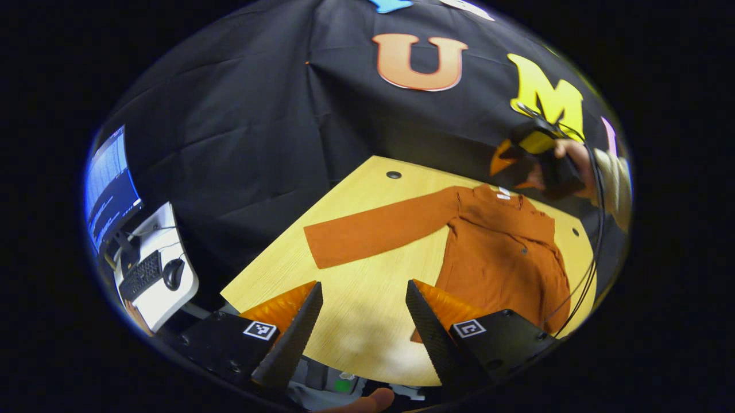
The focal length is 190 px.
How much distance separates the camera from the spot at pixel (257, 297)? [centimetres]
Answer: Close to 25.4 centimetres.
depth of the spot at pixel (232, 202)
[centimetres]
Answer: The depth is 63.7 centimetres.
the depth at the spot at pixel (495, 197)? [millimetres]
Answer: It's about 528 millimetres away.
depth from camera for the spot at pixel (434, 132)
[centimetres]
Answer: Looks like 54.0 centimetres.
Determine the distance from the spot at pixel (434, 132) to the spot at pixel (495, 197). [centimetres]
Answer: Close to 33.3 centimetres.
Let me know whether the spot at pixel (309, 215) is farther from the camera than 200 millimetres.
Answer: yep
